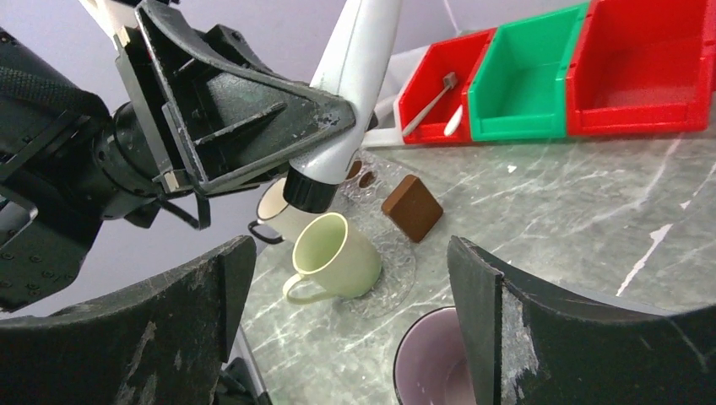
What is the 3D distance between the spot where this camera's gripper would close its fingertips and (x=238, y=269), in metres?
0.044

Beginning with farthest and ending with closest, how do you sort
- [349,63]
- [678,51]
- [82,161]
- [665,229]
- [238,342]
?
[238,342]
[678,51]
[665,229]
[82,161]
[349,63]

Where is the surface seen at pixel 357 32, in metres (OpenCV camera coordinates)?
(-0.003, -0.075, 0.162)

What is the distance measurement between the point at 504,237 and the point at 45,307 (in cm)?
68.3

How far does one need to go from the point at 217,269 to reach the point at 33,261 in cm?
20.7

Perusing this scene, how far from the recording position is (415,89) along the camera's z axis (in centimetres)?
58.9

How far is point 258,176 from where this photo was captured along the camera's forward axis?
7.93 inches

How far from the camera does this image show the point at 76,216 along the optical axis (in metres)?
0.239

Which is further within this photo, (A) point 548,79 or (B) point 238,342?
(B) point 238,342

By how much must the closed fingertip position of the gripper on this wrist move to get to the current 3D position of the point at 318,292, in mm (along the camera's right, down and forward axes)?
(-60, 112, 372)

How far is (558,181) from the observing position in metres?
0.423

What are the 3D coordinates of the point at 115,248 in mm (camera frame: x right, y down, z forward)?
(-404, 77, 587)

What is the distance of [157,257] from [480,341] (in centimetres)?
65.3

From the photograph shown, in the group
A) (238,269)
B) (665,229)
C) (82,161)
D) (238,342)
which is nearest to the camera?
(238,269)

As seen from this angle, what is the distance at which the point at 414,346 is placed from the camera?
0.293m

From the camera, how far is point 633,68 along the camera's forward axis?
44.8 centimetres

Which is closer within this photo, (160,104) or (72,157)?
(160,104)

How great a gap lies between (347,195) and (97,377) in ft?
1.908

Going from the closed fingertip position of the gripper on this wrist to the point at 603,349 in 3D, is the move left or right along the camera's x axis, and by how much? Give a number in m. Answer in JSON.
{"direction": "right", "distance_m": 0.040}

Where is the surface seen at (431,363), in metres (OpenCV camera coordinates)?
(0.055, 0.136, 0.305)

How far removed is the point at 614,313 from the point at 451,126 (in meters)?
0.457

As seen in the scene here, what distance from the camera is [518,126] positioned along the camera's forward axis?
1.495ft

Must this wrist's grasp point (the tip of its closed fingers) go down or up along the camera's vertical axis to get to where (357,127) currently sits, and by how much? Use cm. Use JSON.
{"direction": "up", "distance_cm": 5.3}

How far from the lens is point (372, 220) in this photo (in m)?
0.565

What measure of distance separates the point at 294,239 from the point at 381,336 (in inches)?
8.69

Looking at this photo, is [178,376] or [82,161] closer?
[178,376]

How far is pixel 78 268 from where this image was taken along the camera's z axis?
247mm
